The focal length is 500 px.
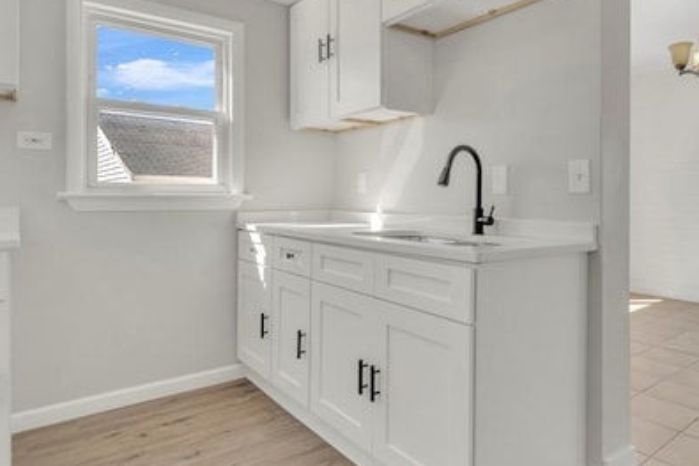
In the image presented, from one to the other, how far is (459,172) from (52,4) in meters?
2.11

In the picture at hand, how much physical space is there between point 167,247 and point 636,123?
4.96 m

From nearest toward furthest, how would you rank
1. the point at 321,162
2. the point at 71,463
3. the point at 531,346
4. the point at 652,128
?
the point at 531,346
the point at 71,463
the point at 321,162
the point at 652,128

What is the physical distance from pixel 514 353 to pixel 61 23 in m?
2.55

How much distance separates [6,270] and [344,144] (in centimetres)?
197

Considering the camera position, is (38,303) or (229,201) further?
(229,201)

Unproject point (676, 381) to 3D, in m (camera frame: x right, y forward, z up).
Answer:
(1.95, 2.86, -0.88)

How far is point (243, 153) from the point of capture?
3.03m

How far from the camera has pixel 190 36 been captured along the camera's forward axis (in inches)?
114

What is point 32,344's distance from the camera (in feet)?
8.32

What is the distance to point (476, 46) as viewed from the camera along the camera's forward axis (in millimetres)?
2231

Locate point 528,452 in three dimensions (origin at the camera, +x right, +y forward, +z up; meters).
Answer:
(0.59, 1.64, -0.72)

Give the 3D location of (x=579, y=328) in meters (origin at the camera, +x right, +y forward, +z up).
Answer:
(0.85, 1.79, -0.35)

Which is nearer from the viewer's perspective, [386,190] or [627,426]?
[627,426]

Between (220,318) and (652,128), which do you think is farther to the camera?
(652,128)

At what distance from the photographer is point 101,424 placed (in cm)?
258

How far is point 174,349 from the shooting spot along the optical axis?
9.54 feet

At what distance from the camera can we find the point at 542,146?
6.37ft

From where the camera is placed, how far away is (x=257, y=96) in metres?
3.08

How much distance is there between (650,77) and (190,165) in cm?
483

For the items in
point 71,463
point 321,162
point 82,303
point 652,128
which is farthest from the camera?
point 652,128

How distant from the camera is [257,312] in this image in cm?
281

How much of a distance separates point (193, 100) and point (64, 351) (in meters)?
1.47
